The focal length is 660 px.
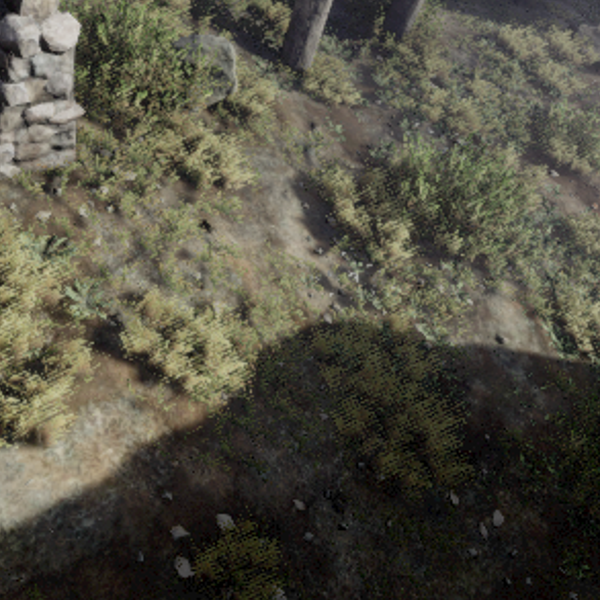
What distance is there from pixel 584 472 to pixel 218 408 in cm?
322

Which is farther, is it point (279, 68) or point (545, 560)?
point (279, 68)

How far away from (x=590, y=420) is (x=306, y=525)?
3.02m

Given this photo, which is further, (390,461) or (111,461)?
(390,461)

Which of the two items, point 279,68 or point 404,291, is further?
point 279,68

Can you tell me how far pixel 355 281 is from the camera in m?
6.45

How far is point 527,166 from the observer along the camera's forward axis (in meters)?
8.61

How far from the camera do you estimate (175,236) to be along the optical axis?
547cm

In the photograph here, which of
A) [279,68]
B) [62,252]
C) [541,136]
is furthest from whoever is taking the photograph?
[541,136]

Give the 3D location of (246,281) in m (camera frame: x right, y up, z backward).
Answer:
(-0.45, 0.18, -5.68)

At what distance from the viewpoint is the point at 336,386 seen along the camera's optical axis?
5.40 meters

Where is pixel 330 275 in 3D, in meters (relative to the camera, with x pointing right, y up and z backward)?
(0.30, 0.26, -6.20)

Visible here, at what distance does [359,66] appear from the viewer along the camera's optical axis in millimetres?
9216

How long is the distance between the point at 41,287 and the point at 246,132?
130 inches

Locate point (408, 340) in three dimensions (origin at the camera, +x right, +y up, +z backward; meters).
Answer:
(1.01, -0.35, -6.08)

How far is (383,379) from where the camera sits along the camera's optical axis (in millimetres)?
5558

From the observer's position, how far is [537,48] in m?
11.1

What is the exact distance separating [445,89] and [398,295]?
468cm

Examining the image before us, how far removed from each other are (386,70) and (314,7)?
1.72 meters

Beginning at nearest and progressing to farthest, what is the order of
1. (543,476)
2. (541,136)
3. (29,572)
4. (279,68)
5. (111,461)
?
(29,572) → (111,461) → (543,476) → (279,68) → (541,136)

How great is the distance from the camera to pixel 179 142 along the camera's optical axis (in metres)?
6.14

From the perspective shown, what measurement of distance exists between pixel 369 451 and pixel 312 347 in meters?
0.95

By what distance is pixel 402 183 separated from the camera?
706cm
